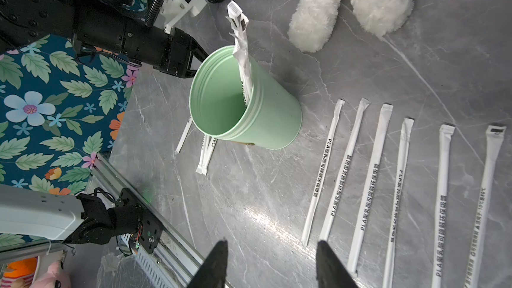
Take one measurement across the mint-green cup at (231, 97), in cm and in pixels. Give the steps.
Actual span ≈ 17.9 cm
Opposite edges: (195, 75), (295, 137)
Apparent span = √((295 - 195)² + (137 - 75)²) = 118 px
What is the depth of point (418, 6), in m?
0.291
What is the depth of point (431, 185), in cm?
25.5
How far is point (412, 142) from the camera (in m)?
0.271
